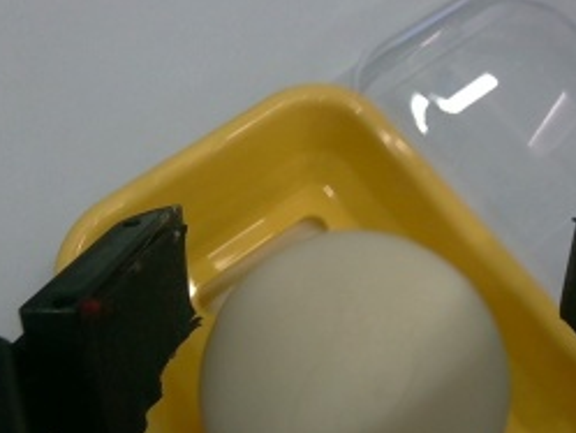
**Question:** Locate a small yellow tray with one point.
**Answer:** (304, 163)

